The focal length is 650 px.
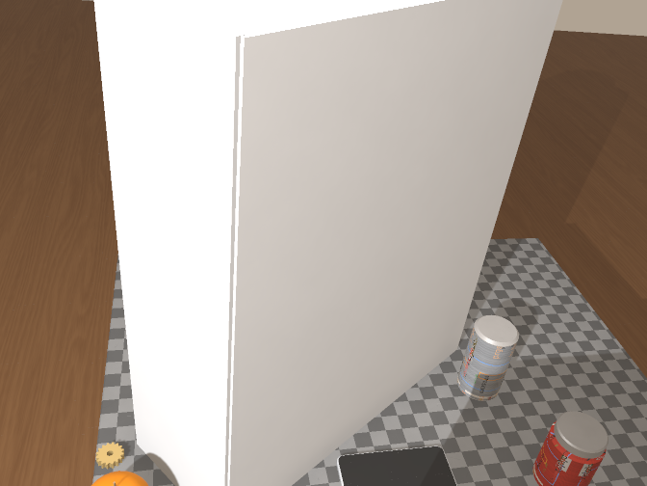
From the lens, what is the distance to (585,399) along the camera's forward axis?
3.273 feet

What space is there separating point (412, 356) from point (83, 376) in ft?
4.064

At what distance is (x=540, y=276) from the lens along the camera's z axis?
1.257 metres

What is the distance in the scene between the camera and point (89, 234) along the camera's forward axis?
2390 mm

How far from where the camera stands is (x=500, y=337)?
0.912 metres

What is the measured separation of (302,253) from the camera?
59.4cm

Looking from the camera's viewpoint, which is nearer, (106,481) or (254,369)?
(254,369)

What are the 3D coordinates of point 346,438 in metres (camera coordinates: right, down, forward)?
(0.031, 0.268, 0.886)

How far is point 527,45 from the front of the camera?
2.391 ft

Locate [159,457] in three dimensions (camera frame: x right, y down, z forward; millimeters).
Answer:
(-205, 268, 814)

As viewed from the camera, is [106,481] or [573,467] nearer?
[106,481]

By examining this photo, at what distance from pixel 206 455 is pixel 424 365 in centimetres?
39.5

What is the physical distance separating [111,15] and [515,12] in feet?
1.331

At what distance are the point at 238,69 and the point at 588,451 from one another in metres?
0.639

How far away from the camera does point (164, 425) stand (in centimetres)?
76.4

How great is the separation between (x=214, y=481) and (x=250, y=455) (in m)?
0.054

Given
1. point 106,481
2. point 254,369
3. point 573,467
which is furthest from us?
point 573,467

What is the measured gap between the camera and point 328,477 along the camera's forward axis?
0.840 m

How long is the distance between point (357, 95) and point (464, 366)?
1.821 feet

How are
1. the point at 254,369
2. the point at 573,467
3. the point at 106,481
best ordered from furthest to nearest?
the point at 573,467 > the point at 106,481 > the point at 254,369

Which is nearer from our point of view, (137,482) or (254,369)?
(254,369)

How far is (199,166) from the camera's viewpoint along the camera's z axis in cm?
51.1

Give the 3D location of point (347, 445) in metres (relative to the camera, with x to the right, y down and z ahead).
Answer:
(0.032, 0.278, 0.884)
